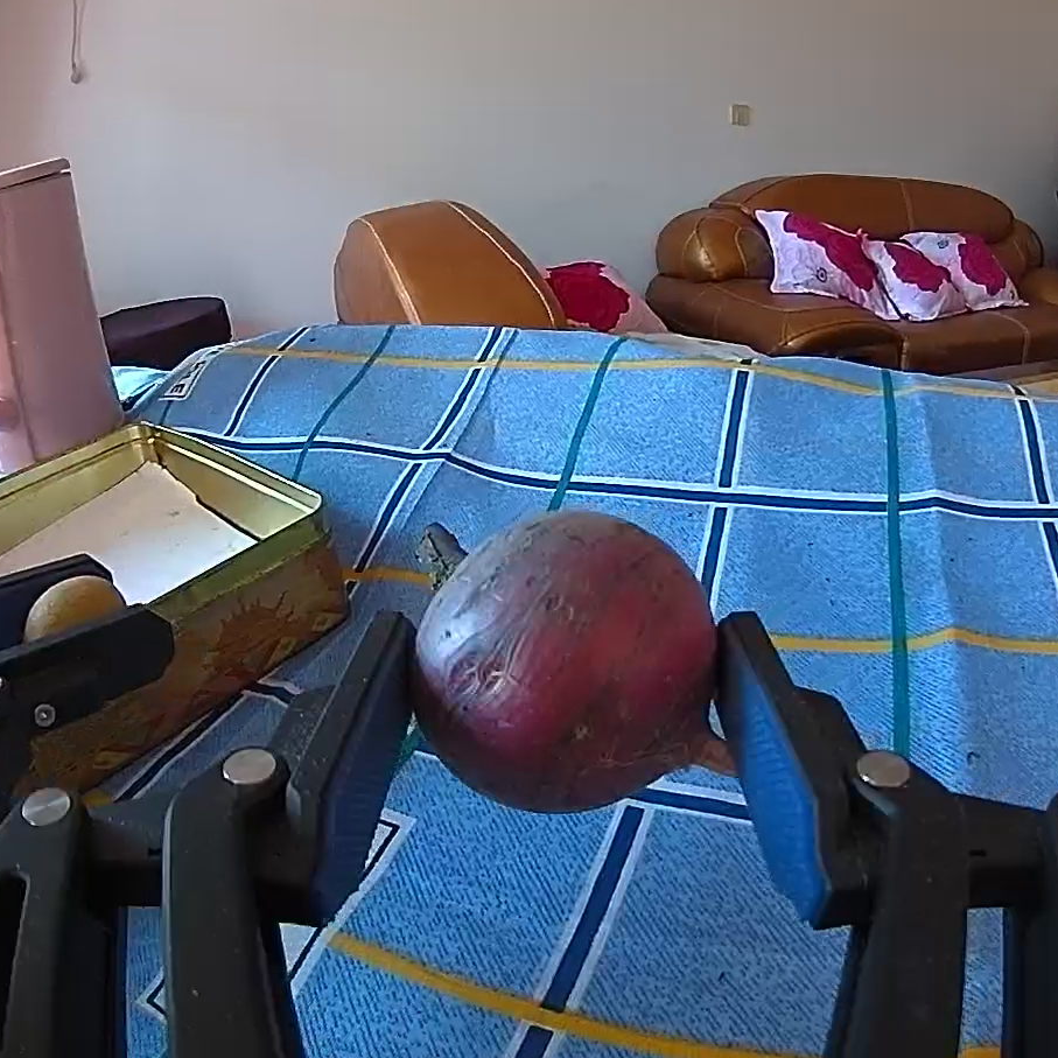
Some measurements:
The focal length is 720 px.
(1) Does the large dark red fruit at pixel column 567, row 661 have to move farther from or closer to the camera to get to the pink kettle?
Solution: farther
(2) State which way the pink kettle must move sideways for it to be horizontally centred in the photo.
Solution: right
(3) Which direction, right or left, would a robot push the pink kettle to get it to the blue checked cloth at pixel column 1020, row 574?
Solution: right
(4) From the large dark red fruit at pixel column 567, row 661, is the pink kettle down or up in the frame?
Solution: up
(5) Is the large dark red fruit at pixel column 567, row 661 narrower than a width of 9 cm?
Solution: yes
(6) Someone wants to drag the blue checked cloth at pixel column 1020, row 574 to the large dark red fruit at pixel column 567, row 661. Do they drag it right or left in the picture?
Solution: left
